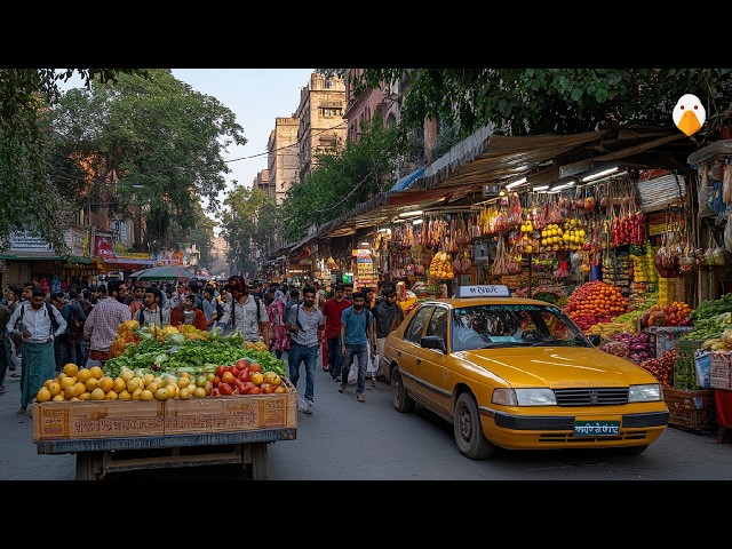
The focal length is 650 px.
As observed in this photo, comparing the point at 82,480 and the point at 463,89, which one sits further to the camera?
the point at 463,89

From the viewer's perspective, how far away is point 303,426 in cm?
875

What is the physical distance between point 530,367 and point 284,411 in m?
2.52

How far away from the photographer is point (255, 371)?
621 centimetres

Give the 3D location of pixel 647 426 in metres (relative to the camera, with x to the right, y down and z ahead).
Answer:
(2.69, 1.45, 6.25)

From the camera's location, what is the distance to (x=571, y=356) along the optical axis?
278 inches

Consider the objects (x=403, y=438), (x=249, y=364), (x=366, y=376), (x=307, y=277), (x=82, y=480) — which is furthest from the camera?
(x=307, y=277)

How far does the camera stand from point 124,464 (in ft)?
18.1

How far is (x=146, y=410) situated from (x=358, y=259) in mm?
17372

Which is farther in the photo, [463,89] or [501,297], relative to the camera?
[463,89]

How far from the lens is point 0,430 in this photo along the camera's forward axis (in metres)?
8.74

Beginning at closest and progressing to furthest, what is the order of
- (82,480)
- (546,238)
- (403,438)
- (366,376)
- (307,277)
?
(82,480) < (403,438) < (546,238) < (366,376) < (307,277)

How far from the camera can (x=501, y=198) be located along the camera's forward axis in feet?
45.0

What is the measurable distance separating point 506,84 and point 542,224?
3.39 metres

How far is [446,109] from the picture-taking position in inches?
500

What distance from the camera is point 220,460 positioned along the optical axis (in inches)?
224

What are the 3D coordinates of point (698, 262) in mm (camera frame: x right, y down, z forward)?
(4774, -173, 9398)

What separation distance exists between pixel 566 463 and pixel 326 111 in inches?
2478

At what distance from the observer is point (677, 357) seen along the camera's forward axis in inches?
334

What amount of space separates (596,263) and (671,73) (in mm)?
5289

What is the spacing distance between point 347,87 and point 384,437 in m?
41.2

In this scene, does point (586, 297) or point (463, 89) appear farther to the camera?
point (586, 297)

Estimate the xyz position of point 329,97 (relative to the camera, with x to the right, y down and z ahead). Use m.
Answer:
(-3.66, -17.97, 66.50)
